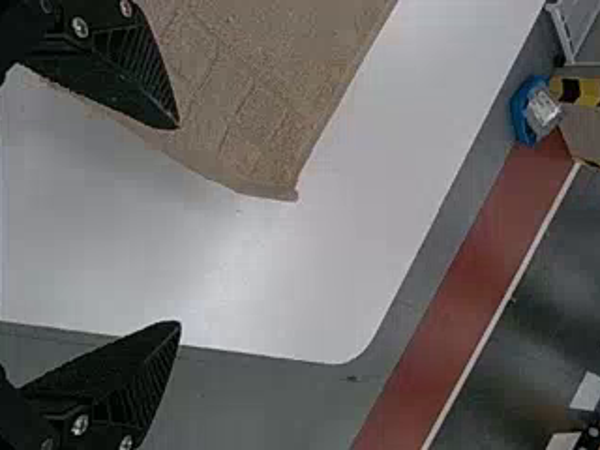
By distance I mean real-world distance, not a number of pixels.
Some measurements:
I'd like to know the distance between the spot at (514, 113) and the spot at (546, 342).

About 2.6 metres.

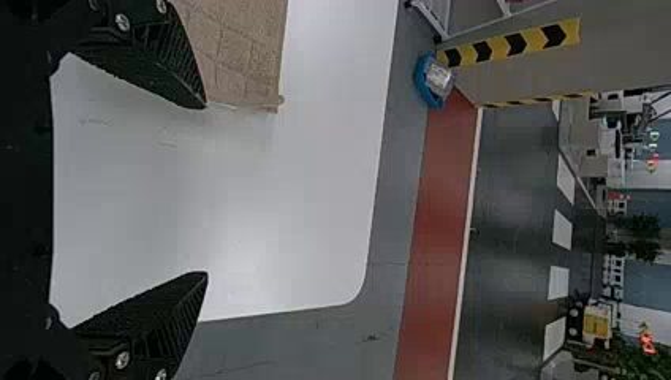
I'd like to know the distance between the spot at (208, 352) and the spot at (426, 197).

About 1.6 metres.

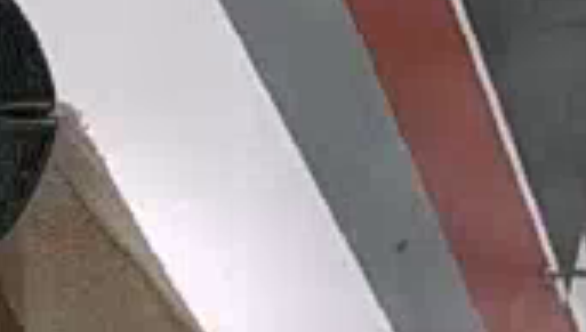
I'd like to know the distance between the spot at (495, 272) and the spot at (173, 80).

About 2.8 metres.

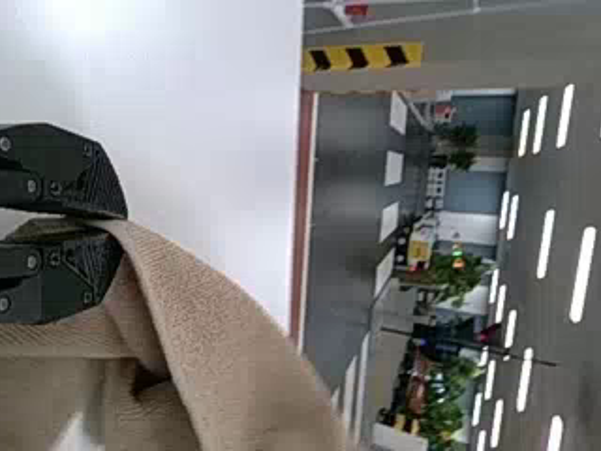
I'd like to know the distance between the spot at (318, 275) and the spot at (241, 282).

About 3.2 metres.

